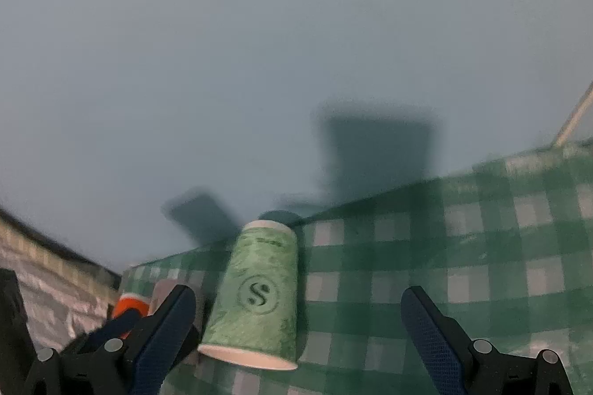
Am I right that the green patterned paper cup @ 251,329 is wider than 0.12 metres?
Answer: nope
